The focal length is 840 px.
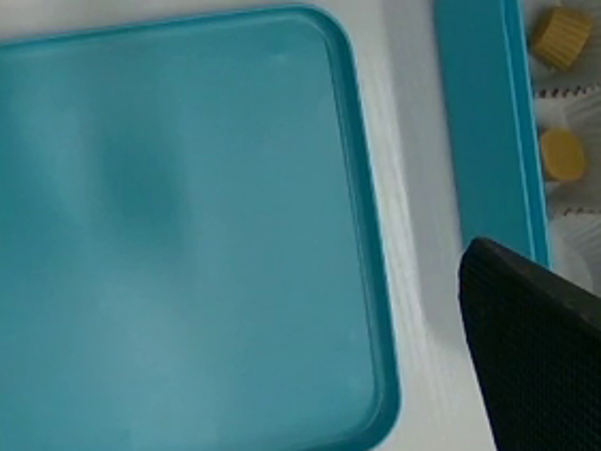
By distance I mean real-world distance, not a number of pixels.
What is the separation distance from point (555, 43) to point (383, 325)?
0.139m

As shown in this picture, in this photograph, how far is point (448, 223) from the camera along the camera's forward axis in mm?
369

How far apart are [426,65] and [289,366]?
138mm

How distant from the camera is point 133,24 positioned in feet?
1.024

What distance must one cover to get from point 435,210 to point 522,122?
64 millimetres

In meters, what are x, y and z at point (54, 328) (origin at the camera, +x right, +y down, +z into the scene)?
(-0.095, 0.039, 0.319)

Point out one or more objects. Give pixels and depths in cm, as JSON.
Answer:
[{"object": "blue lid", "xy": [137, 251], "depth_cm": 32.6}]

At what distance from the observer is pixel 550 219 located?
1.165ft

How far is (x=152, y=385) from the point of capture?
334mm

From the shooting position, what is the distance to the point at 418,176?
36.2cm

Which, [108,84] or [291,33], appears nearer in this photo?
[108,84]

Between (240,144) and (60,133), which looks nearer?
(60,133)

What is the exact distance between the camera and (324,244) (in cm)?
35.1

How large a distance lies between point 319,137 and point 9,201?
0.126 m

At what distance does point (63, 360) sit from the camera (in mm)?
321

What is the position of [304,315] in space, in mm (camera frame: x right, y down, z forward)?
(1, 36, 351)

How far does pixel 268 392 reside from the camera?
35.0 centimetres
